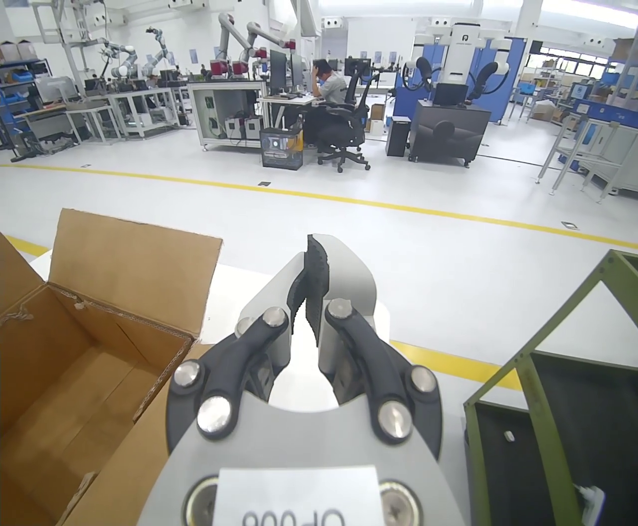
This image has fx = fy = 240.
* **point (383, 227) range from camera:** 1.86 metres
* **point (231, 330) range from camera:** 0.47 metres
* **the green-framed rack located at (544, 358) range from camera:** 0.55 metres
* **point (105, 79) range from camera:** 3.96 metres
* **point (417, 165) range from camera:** 2.95 metres
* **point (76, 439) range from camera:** 0.32 metres
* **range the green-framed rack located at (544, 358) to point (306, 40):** 5.84 metres
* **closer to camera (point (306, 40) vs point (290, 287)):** Point (290, 287)
